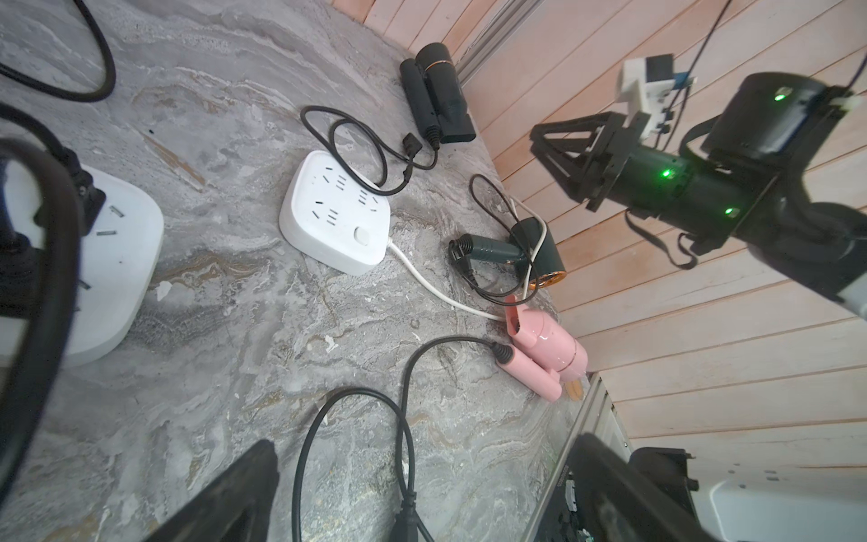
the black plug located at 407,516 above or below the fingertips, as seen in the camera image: below
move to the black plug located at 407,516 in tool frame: left: 0.5 inches / down: 6.6 inches / forward: 2.6 inches
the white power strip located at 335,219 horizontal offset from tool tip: left: 3.1 inches
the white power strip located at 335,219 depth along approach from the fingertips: 7.8 inches
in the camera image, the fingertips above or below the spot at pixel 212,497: above
